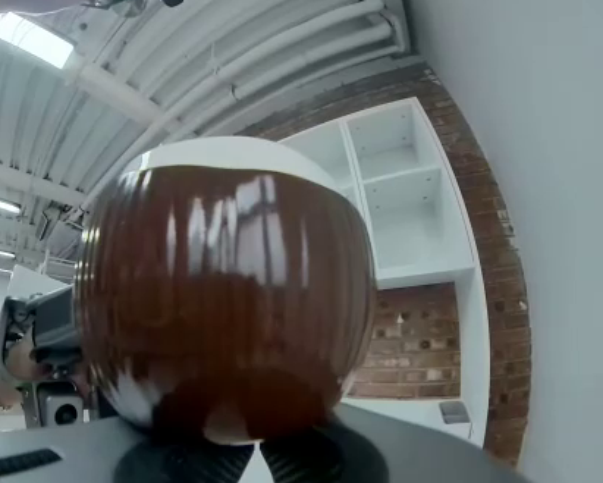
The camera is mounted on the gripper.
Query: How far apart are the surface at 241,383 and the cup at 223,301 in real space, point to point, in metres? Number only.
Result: 0.023
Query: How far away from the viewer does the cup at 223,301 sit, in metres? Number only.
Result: 0.049
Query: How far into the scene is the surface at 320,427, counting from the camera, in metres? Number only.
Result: 0.063
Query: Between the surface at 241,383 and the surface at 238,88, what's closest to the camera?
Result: surface at 241,383
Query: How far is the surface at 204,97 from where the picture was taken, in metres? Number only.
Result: 1.324
